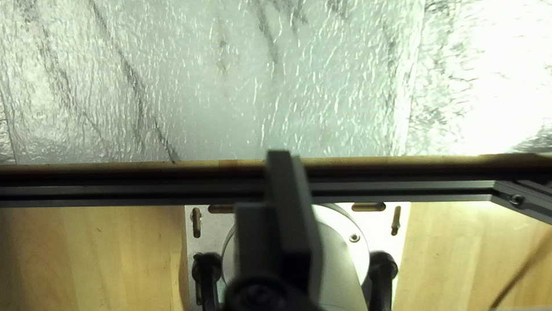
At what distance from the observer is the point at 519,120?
0.499m

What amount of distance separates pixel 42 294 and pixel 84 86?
0.701ft

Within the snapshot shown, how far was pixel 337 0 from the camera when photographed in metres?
0.444

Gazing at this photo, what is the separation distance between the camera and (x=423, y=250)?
559mm

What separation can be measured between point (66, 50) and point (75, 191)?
0.110 metres

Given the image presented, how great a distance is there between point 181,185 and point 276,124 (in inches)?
3.47

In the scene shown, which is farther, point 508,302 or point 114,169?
point 508,302

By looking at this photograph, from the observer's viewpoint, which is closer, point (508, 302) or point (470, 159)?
point (470, 159)

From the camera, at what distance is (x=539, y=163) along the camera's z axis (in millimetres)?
520

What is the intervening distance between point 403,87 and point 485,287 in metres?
0.221

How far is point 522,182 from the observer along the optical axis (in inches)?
20.02

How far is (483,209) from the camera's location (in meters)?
0.543

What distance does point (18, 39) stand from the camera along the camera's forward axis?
1.433ft

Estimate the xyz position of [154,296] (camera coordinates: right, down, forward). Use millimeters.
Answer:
(-110, 128, 563)

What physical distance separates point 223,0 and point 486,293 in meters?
0.357

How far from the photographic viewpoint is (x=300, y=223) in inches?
4.75

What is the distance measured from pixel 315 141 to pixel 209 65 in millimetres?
102

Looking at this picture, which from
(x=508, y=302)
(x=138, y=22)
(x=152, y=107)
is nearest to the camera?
(x=138, y=22)

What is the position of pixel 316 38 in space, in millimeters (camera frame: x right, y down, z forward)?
(28, -82, 456)

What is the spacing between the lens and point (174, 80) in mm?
462

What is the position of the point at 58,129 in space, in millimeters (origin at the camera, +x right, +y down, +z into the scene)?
(-166, -20, 472)

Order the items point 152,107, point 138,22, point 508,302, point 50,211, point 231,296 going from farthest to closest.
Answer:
point 508,302 → point 50,211 → point 152,107 → point 138,22 → point 231,296
